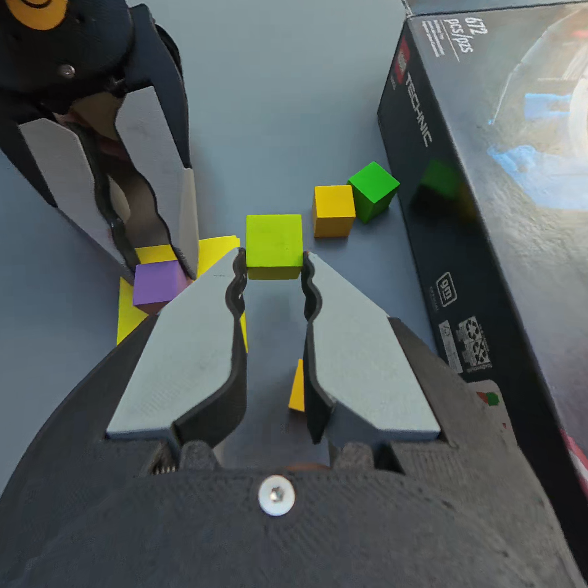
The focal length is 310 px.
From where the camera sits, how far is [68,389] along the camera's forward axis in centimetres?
17.8

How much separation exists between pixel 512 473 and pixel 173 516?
60mm

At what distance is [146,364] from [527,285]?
0.147 meters

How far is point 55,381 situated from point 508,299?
0.242 m

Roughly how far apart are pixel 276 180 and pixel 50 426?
0.695 feet

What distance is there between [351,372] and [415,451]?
0.84 inches

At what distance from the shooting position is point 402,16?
305mm

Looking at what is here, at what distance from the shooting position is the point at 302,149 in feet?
0.807

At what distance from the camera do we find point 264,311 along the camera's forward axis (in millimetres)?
199

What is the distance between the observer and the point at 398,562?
0.045 metres

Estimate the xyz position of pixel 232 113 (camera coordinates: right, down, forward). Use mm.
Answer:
(-55, -156, 257)

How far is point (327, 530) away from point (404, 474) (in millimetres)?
19

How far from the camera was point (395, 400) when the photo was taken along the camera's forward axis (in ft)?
0.238

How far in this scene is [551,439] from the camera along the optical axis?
4.60 inches

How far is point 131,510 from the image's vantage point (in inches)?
1.87

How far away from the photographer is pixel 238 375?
76 mm

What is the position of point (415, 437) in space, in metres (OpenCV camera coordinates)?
(0.024, 0.029, 0.066)

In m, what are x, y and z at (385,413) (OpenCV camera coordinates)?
(0.019, 0.026, 0.069)
